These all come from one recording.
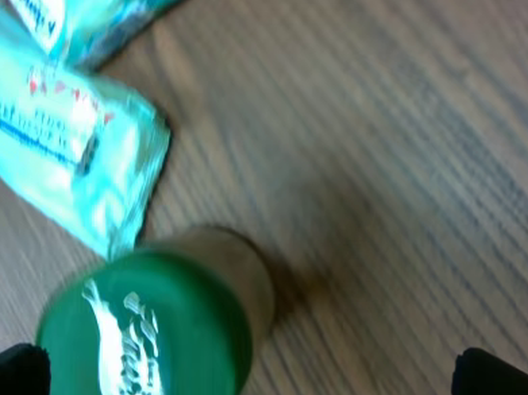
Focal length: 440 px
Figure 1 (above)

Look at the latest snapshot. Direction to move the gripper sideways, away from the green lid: right.
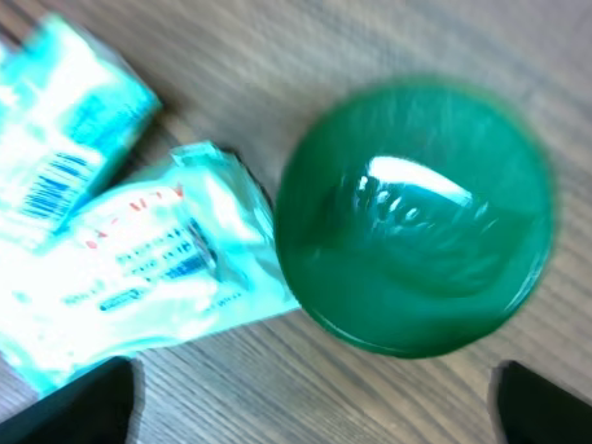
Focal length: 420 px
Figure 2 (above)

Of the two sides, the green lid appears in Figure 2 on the right.
